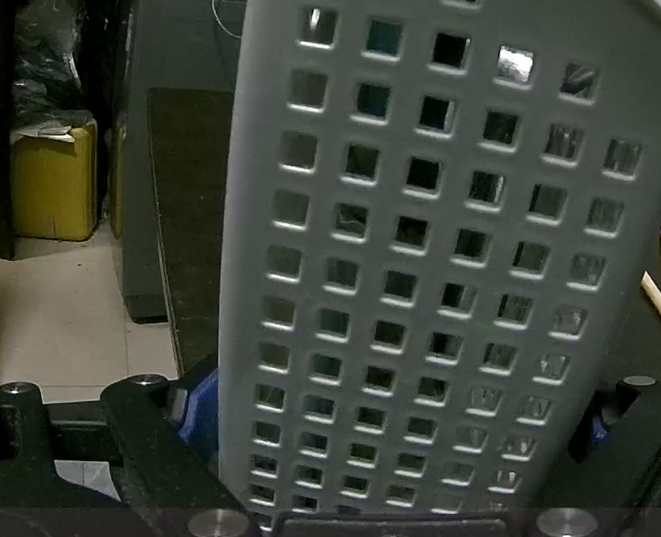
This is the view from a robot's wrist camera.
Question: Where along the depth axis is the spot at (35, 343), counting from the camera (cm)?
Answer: about 132.6 cm

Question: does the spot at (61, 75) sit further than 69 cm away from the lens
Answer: yes

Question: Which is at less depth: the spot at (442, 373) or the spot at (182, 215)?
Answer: the spot at (442, 373)

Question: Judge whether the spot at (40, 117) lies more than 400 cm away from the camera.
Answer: no

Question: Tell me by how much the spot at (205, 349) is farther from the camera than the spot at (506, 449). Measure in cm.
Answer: about 12.7 cm

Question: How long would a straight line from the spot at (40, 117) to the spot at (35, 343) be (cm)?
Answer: about 70.4 cm

